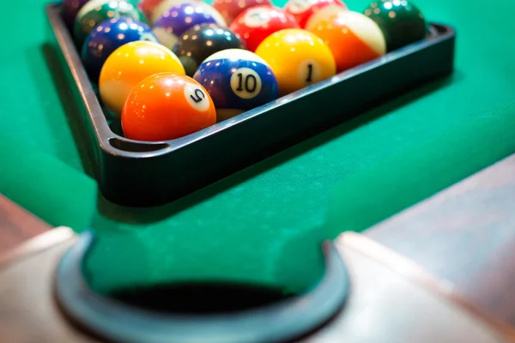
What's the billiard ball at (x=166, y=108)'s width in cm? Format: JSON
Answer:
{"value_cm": 5.8}
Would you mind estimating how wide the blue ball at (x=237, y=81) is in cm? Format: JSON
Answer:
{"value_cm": 5.8}
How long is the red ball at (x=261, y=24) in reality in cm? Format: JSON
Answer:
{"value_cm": 4.9}
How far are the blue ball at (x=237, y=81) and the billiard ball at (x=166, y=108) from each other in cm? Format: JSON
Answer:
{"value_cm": 6.2}
